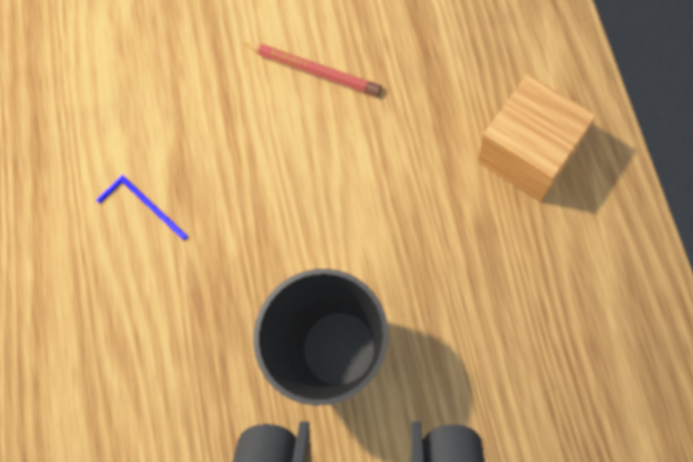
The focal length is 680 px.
For this frame, decide whether the end effector is aligned with the pencil located at (316,69) to within 3 centimetres.
Nope.
I want to know the distance between the gripper fingertips and the cup located at (320,336).
34.3 centimetres.
The hex key located at (146,202) is on the left or the right of the end effector?
Left.
Lateral shift needed to align the end effector with the cube located at (534,136)?
Right 9.6 centimetres.
Determine if the end effector, advanced 70 centimetres along its pointing direction, would still be short of the pencil located at (316,69).
Nope.
